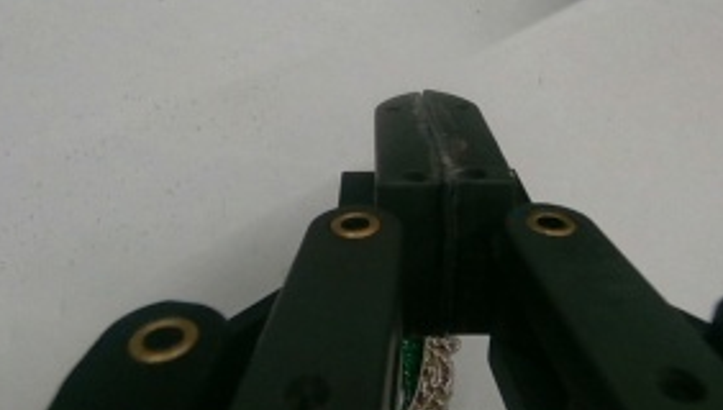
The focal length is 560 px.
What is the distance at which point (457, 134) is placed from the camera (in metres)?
0.102

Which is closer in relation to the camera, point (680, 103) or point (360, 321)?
point (360, 321)

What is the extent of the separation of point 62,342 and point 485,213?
91 millimetres

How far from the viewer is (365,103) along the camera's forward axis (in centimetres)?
16.0

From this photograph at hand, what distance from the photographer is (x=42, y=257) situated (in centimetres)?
12.8

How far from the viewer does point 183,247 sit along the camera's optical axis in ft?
0.434

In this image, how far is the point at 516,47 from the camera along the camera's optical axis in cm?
18.0

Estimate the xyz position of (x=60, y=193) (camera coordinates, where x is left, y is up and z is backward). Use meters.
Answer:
(0.072, 0.003, -0.136)

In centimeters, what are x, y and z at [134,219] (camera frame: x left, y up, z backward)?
(5.4, -0.3, -13.5)

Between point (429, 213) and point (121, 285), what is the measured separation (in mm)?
76

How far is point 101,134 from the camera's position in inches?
5.73

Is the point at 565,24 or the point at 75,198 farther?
the point at 565,24

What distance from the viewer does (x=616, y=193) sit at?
0.154 m

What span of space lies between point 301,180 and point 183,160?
31 millimetres

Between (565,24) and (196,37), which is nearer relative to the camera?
(196,37)

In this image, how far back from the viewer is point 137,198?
137 millimetres

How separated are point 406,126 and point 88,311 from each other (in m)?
0.079
